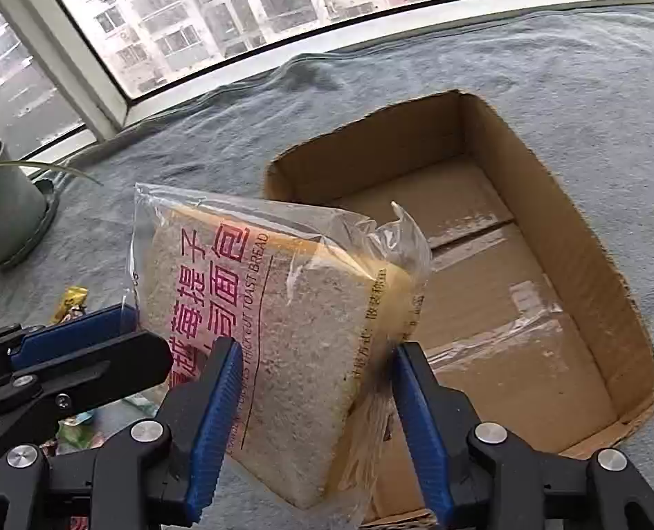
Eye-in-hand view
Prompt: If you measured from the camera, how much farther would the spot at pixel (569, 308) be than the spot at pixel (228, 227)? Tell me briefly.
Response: Just about 12.0cm.

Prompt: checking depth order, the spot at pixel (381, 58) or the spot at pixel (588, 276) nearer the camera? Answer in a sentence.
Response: The nearer one is the spot at pixel (588, 276).

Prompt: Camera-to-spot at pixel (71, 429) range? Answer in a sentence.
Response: I'd estimate 30.0cm.

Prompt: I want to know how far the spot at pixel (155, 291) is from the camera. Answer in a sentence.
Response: I'd say 14.2cm.

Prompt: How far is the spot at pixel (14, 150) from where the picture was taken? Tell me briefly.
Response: Depth: 56.2cm.

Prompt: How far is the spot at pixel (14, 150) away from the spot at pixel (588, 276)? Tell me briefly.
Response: About 78.8cm.

